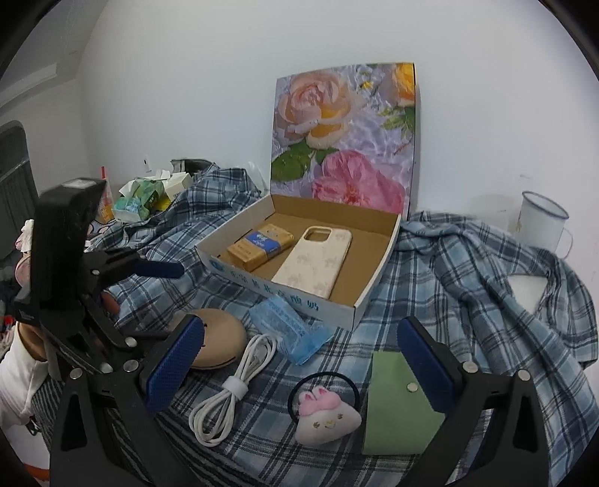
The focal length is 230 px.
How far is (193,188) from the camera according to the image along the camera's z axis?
0.468m

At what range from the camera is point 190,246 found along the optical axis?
0.379 meters

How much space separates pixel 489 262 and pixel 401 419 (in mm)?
201

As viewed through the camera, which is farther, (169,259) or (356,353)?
(169,259)

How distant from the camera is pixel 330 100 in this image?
0.367 metres

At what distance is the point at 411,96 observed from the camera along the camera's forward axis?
28.4 centimetres

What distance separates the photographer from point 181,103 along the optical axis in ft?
1.997

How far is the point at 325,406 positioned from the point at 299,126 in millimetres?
460

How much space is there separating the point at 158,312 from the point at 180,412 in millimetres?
138

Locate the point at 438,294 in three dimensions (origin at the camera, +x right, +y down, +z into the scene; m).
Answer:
(0.152, 0.048, 0.215)

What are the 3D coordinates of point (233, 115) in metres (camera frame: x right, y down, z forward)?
(-0.182, -0.377, 0.547)

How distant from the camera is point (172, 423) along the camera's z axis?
0.441ft

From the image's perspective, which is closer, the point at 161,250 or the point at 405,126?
the point at 405,126

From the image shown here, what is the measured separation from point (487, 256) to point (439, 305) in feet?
0.298

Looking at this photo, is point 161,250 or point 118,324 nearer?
point 118,324

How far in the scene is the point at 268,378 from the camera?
0.588 feet

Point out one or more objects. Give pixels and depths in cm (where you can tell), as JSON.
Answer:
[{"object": "phone case", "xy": [314, 259], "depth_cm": 29.5}, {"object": "cable", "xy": [232, 386]}, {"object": "plaid cloth", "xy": [468, 284], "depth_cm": 21.5}, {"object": "box", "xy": [357, 281], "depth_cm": 26.7}, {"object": "plush hair tie", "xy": [325, 416]}, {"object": "packet", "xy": [260, 244], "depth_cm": 32.8}]

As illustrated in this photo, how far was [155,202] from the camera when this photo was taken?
1.701ft
